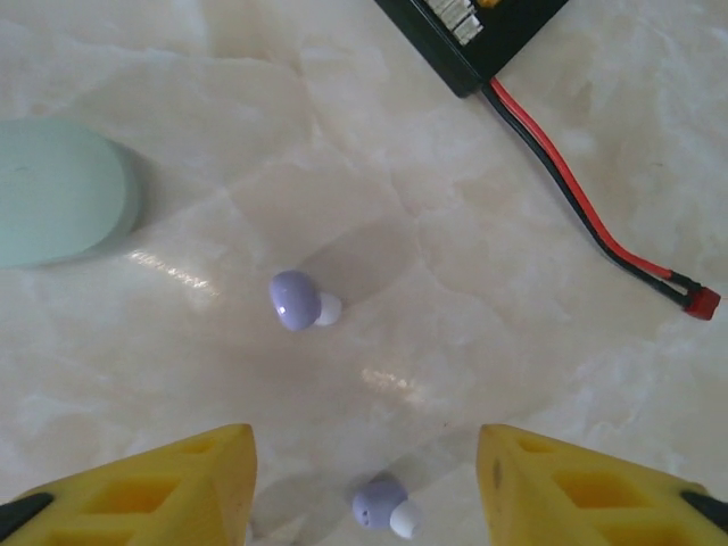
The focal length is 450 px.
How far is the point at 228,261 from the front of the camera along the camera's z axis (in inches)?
6.38

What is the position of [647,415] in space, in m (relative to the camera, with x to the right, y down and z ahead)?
(0.132, 0.064, 0.205)

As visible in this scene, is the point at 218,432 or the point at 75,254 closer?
the point at 218,432

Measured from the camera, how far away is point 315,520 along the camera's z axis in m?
0.173

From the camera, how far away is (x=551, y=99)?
188mm

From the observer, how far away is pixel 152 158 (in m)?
0.155

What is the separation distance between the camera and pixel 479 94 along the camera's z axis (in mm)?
181

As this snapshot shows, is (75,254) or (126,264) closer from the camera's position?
(75,254)

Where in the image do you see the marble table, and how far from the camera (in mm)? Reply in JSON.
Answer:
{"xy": [489, 307], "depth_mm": 185}

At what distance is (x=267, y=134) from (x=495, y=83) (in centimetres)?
8.9

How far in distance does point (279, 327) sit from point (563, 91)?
15.4 cm

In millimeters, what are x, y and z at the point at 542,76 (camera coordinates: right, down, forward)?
(75, -85, 187)

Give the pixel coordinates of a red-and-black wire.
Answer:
(569, 193)

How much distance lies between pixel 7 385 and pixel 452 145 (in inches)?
7.12

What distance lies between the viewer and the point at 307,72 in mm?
165

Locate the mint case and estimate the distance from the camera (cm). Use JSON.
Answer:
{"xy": [56, 193], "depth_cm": 12.6}

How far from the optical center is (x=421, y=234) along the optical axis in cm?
17.8

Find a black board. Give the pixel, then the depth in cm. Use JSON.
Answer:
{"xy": [471, 33], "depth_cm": 16.1}

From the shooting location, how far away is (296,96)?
16.5 centimetres

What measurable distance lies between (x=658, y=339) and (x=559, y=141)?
0.337ft
